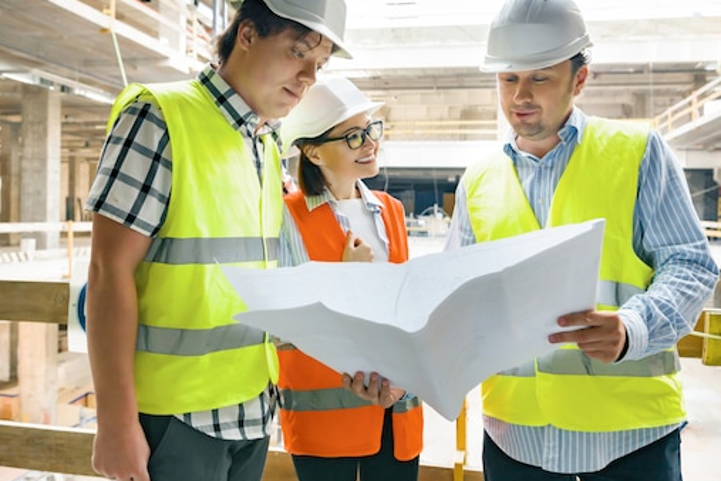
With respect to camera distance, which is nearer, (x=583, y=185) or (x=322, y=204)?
(x=583, y=185)

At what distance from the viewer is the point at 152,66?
8955mm

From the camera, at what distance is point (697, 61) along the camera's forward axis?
38.6 feet

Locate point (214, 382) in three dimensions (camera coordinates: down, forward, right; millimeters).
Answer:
(246, 1045, -254)

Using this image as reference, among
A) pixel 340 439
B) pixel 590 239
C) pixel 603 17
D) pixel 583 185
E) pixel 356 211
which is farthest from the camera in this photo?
pixel 603 17

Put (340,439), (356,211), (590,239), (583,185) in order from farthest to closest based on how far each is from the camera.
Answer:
(356,211) → (340,439) → (583,185) → (590,239)

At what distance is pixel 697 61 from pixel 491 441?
43.1 feet

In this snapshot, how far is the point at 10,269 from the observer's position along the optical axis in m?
7.56

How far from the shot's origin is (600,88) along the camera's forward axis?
480 inches

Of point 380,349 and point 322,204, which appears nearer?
point 380,349

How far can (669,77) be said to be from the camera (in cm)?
1322

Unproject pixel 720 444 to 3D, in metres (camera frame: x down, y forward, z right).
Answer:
(3.11, 8.87, 5.50)

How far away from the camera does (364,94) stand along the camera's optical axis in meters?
1.70

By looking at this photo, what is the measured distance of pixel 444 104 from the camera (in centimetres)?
981

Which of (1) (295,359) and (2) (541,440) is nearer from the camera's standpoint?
(2) (541,440)

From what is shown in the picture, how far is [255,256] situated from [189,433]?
33 cm

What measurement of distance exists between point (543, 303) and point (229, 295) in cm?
56

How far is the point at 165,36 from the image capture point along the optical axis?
10026mm

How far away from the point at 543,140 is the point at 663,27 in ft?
35.9

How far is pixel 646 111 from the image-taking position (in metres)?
12.4

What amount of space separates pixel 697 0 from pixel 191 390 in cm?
1238

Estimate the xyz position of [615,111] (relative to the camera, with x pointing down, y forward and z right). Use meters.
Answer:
(-2.97, 13.20, 5.87)

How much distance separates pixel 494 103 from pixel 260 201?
26.6 feet
